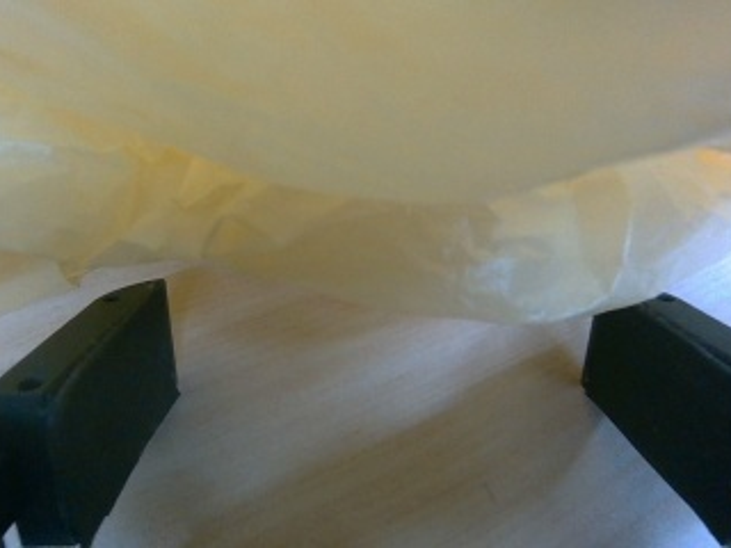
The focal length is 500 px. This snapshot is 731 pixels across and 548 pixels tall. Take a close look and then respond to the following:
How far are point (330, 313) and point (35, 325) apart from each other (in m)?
0.06

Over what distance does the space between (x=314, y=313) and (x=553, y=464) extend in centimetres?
5.8

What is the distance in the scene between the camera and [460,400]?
106 millimetres

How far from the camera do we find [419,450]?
0.329 feet

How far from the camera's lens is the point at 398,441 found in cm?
10.1

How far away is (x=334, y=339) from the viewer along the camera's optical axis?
11.0 cm

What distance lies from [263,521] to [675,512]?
7.3 cm

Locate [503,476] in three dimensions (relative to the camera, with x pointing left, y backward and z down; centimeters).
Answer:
(-2.7, -9.9, 4.0)

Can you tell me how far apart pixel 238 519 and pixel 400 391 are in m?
0.04

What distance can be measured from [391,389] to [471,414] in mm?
17

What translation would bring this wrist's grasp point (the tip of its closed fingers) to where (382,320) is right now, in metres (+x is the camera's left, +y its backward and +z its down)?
(-0.002, 0.001, 0.003)

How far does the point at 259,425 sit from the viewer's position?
10.0 cm

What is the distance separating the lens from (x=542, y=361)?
0.356ft

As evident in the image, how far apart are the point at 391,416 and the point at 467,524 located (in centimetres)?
2.4

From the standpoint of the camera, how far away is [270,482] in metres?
0.10

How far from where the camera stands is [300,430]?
10.0 centimetres

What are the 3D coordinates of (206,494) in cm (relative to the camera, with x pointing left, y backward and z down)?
(3.1, -9.3, 4.2)

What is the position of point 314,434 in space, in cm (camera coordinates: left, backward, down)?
(1.1, -10.0, 3.3)

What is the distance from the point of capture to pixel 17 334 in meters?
0.09

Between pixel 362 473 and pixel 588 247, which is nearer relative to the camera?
pixel 588 247

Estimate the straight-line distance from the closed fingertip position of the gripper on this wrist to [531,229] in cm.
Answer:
6.0

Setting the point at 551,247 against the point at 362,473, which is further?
the point at 362,473
